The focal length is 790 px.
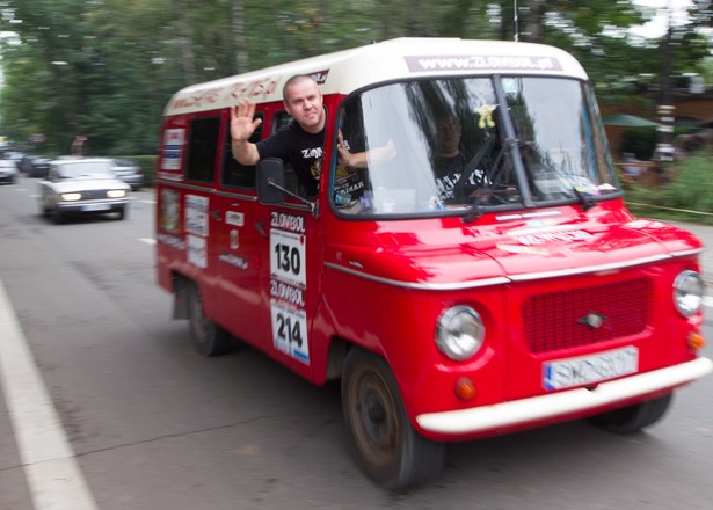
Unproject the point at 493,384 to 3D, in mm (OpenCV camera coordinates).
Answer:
(610, 576, 3516)

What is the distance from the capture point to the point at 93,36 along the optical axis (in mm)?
45656

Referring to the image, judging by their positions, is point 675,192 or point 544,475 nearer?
point 544,475

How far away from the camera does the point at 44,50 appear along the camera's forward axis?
45875 millimetres

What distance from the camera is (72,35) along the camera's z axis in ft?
148

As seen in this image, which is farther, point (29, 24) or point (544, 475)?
point (29, 24)

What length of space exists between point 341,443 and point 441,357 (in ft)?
4.83

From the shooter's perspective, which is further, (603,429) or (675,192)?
(675,192)

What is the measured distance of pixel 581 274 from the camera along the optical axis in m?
3.63

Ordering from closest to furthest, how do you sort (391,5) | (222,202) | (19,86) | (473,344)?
1. (473,344)
2. (222,202)
3. (391,5)
4. (19,86)

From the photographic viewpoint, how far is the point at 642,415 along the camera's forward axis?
4.48 metres

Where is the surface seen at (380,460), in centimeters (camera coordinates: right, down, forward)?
(12, 105, 403)

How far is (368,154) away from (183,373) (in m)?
3.09

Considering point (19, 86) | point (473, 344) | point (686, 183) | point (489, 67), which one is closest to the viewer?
point (473, 344)

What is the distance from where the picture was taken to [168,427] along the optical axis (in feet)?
16.8

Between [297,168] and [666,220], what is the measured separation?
39.8 ft

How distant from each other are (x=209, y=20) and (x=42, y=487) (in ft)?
98.7

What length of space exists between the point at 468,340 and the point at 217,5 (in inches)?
1185

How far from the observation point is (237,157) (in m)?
4.77

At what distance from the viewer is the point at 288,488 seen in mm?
4094

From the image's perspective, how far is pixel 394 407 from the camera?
12.5ft

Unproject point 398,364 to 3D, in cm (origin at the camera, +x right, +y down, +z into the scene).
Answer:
(19, 50, 359)

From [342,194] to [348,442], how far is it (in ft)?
4.56
